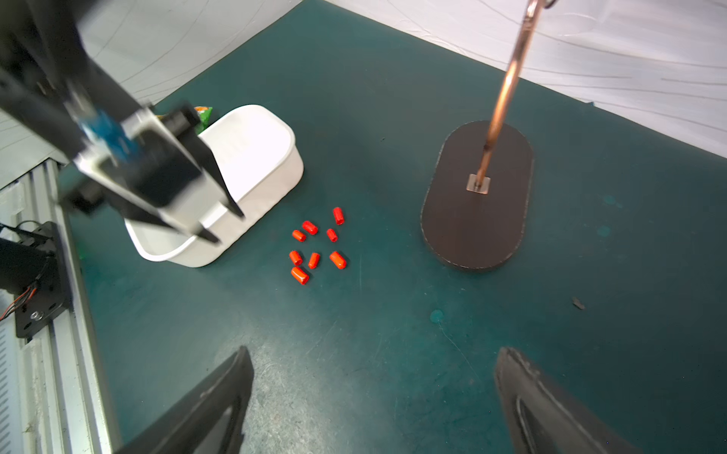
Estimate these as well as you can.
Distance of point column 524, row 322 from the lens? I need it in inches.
The depth of point column 524, row 322 is 11.0 inches.
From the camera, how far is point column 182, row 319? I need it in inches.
In camera coordinates, point column 182, row 319 has a depth of 13.7 inches.
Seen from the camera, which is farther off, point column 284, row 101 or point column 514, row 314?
Of point column 284, row 101 and point column 514, row 314, the one sitting further away is point column 284, row 101.
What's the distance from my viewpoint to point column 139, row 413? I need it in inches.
As far as I can tell, point column 139, row 413 is 11.9 inches from the camera.
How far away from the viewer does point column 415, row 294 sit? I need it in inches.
The distance from the camera to point column 415, row 294 is 12.3 inches.
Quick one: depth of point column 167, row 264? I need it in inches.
From the viewpoint of this photo, point column 167, row 264 is 15.6 inches away.
